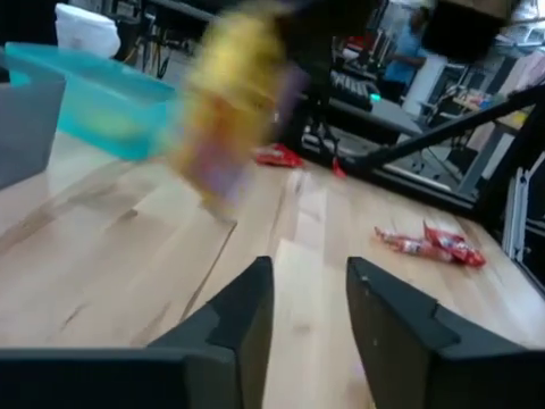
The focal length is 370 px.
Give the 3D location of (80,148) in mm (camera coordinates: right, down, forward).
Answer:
(-201, -59, 386)

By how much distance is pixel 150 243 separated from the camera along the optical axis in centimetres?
28.1

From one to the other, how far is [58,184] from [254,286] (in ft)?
0.96

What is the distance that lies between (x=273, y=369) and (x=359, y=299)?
0.470ft

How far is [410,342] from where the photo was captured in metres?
0.07

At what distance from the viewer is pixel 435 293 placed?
350mm

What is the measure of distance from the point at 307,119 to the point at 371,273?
541mm

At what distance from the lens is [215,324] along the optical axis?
0.215 ft

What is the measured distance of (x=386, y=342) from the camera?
7.6 centimetres

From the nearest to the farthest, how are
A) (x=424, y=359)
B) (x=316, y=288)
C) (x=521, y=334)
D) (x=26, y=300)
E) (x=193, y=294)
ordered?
(x=424, y=359) → (x=26, y=300) → (x=193, y=294) → (x=316, y=288) → (x=521, y=334)

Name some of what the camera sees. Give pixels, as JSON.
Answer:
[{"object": "packet", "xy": [227, 114]}]

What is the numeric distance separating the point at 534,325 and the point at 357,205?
0.23 m

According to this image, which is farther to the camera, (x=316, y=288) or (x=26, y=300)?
(x=316, y=288)

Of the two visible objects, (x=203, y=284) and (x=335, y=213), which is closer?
(x=203, y=284)

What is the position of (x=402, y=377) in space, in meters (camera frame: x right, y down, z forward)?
(0.025, 0.033, 0.069)

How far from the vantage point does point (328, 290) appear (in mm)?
301

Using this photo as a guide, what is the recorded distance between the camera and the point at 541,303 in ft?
1.33

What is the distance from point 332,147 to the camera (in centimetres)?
62.1
